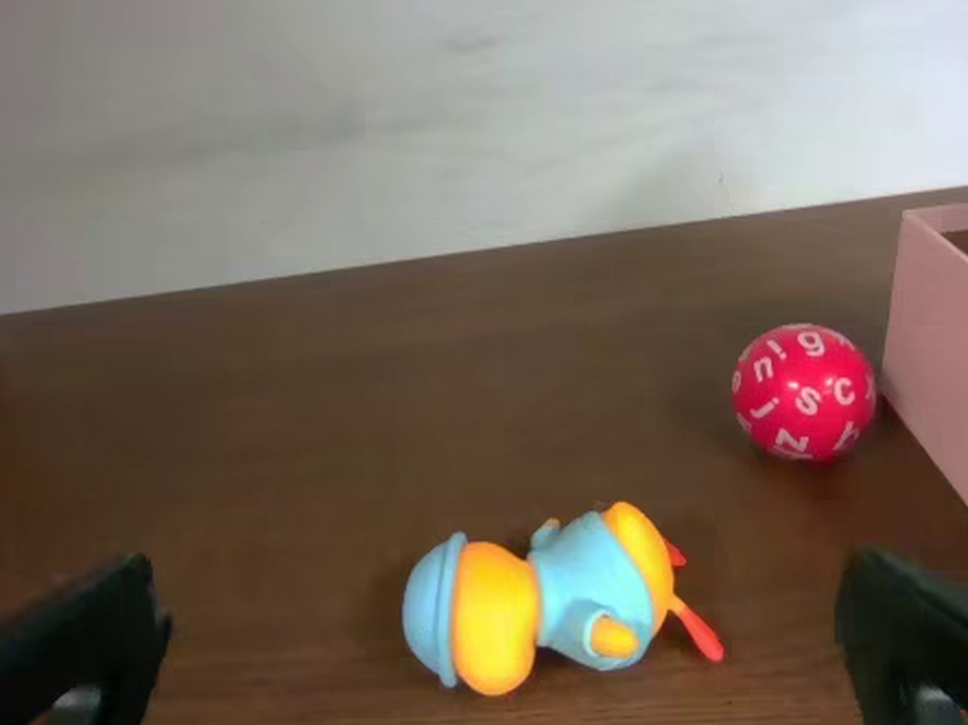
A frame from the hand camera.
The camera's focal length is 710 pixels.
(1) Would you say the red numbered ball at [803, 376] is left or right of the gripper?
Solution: Right.
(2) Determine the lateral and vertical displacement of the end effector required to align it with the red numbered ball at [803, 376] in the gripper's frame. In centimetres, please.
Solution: 13.3 centimetres to the right, 8.4 centimetres down.
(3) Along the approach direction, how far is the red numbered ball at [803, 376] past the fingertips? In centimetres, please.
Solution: Around 20.8 centimetres.
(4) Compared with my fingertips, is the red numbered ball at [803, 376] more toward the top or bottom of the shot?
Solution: Top.
